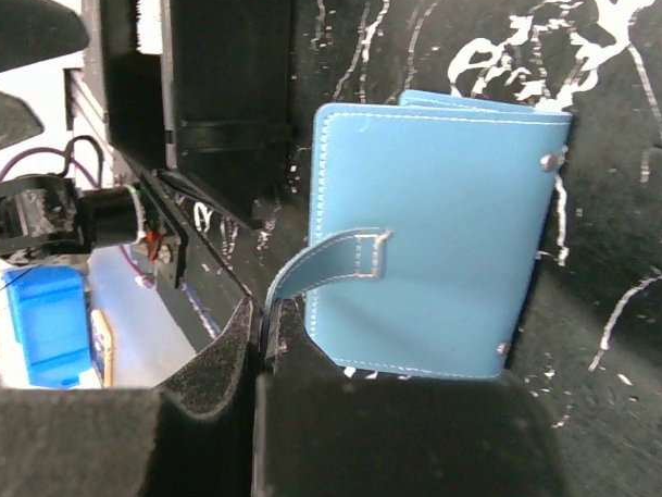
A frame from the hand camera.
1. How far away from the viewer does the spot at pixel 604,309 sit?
The z-distance from the camera to the spot at pixel 604,309 is 6.6 in.
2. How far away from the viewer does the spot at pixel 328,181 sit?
The z-distance from the camera to the spot at pixel 328,181 is 6.4 in.
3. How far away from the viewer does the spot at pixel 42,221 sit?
The z-distance from the camera to the spot at pixel 42,221 is 16.0 in.
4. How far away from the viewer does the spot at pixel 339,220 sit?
The z-distance from the camera to the spot at pixel 339,220 is 6.6 in.
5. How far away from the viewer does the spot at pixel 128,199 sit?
The z-distance from the camera to the spot at pixel 128,199 is 18.8 in.
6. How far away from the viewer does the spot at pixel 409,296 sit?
The z-distance from the camera to the spot at pixel 409,296 is 7.1 in.
